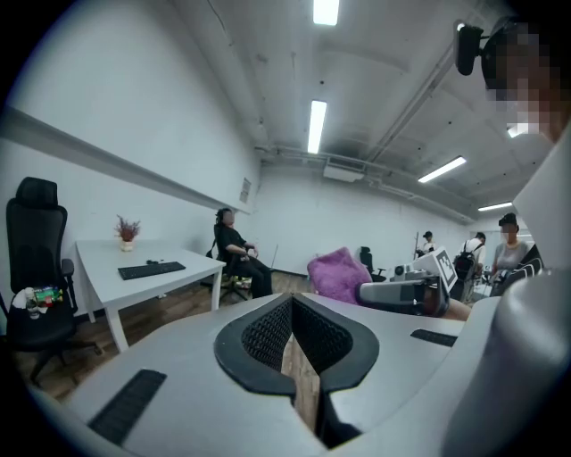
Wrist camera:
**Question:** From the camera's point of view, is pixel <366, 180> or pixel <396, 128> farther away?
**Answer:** I'd go with pixel <366, 180>.

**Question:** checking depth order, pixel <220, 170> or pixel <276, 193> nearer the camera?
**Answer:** Pixel <220, 170> is closer.

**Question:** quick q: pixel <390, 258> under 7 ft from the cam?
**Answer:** no

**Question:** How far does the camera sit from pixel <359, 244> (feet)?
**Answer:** I'd say 12.2 ft.

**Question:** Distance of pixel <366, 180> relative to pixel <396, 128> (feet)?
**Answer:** About 6.7 ft, straight-line.

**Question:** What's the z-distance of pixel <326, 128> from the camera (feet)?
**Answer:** Roughly 8.1 ft from the viewpoint.

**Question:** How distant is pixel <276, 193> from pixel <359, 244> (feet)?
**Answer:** The distance is about 9.7 ft.

